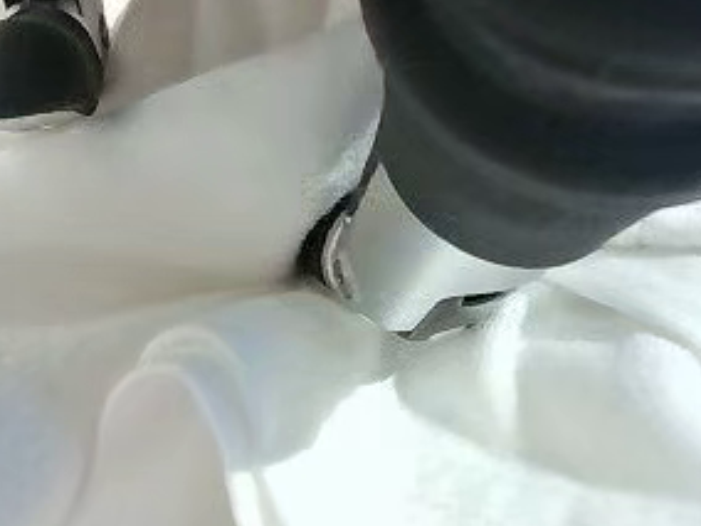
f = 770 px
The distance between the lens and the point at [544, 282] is 5 inches.
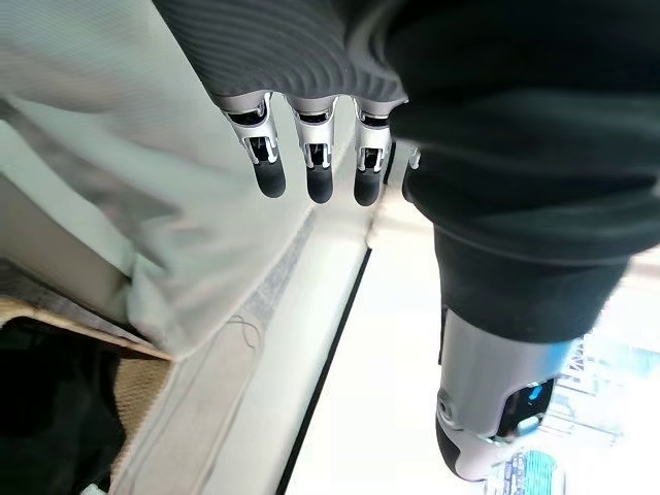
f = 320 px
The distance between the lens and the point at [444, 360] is 3 inches.
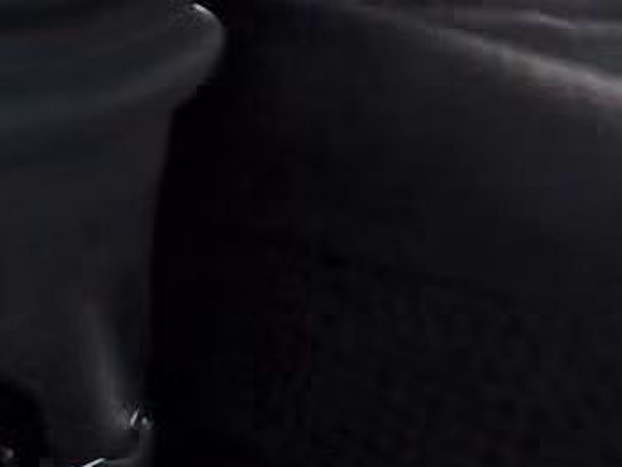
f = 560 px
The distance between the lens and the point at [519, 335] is 3 inches.
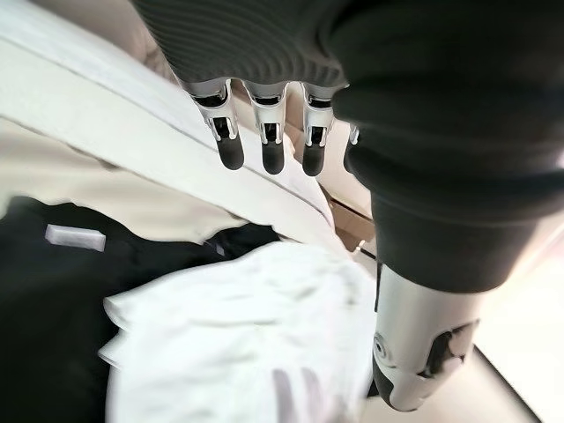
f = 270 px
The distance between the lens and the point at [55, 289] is 8 inches.
